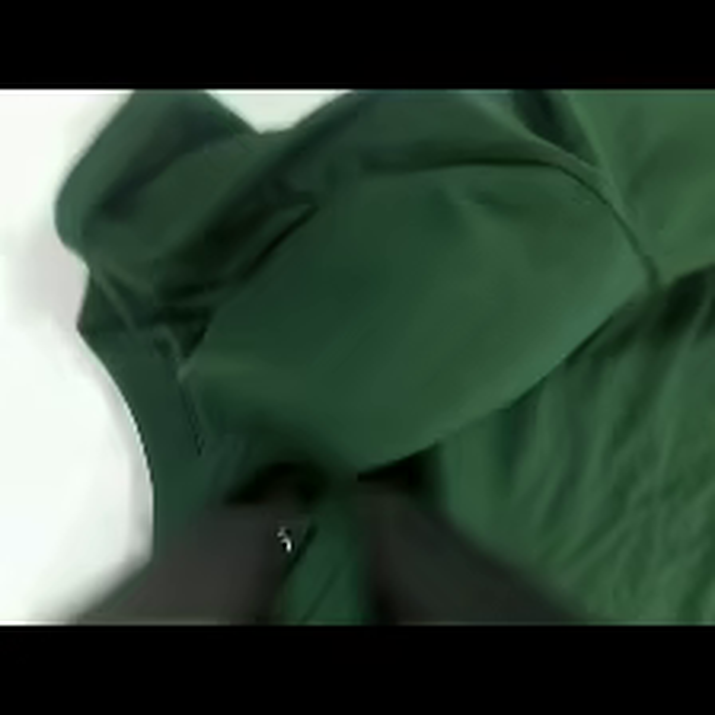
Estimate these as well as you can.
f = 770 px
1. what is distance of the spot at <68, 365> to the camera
The spot at <68, 365> lies at roughly 24.1 cm from the camera.
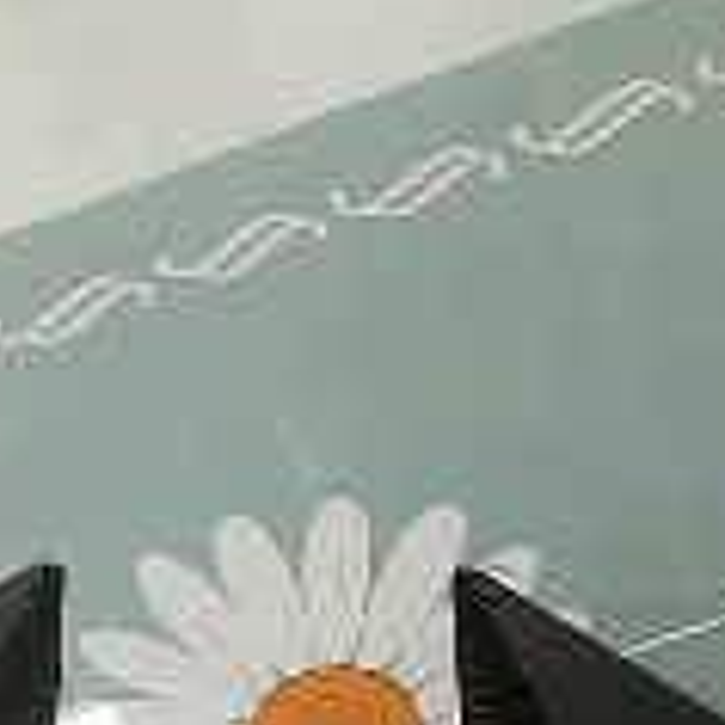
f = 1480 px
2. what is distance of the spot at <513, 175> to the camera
The spot at <513, 175> lies at roughly 27.2 cm from the camera.
